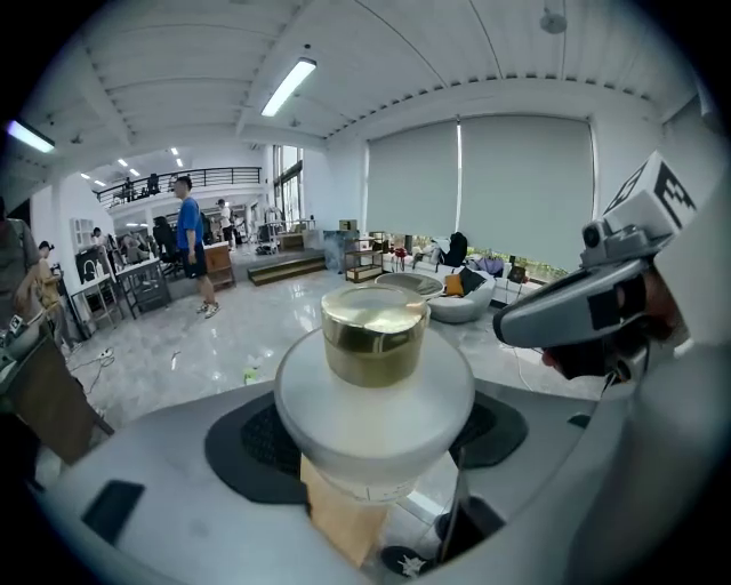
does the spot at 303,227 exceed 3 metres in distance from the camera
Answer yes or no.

Yes.

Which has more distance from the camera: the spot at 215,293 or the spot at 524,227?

Farther: the spot at 215,293

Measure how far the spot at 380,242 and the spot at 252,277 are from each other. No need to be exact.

About 2.3 metres apart.

